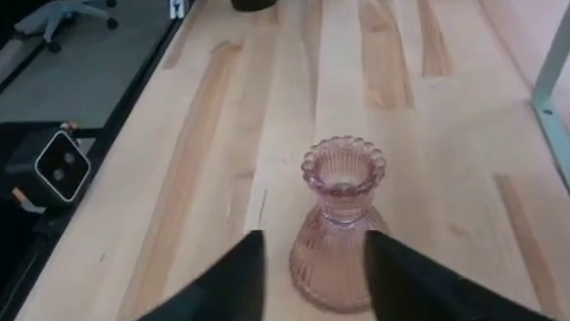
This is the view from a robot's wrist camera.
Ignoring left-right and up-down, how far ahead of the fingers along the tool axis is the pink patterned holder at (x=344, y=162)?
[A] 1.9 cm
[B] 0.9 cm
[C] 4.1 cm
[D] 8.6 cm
D
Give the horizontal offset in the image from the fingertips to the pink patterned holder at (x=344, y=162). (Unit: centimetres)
Right by 1.7 cm
